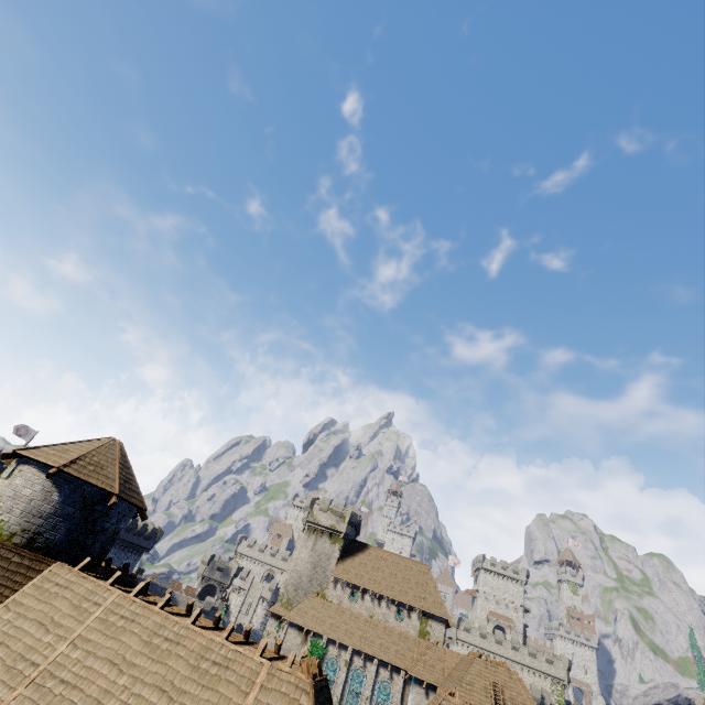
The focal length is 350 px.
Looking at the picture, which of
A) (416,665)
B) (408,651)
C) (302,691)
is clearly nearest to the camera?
(302,691)

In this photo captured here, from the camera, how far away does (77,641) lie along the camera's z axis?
10930 millimetres

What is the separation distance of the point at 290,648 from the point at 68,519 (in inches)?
1492

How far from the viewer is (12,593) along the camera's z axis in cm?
1205

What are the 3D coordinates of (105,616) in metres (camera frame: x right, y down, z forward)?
(-8.19, 8.74, 11.68)

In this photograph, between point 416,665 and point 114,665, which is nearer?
point 114,665

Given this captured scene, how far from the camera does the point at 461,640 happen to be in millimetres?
69688

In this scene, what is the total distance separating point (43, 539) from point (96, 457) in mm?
3473

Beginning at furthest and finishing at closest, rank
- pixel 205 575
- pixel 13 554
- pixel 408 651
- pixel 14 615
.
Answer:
1. pixel 205 575
2. pixel 408 651
3. pixel 13 554
4. pixel 14 615

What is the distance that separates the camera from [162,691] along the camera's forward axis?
10023 millimetres

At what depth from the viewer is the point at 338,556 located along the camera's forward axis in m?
48.4

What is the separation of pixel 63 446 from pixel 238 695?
12.7 meters

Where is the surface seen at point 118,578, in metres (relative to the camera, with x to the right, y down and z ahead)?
(-8.74, 8.45, 13.16)

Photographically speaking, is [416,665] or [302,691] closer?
[302,691]

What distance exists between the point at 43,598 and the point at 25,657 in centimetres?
189

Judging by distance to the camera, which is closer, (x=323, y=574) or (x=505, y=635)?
(x=323, y=574)

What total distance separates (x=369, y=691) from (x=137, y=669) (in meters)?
38.3

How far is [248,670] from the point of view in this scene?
10.7 metres

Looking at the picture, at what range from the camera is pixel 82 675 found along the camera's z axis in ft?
33.3

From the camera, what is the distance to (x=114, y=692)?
988cm

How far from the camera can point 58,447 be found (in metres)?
15.8

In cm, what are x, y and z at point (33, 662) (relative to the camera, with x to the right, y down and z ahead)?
(-937, 911, 1036)

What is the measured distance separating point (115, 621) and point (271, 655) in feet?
17.4
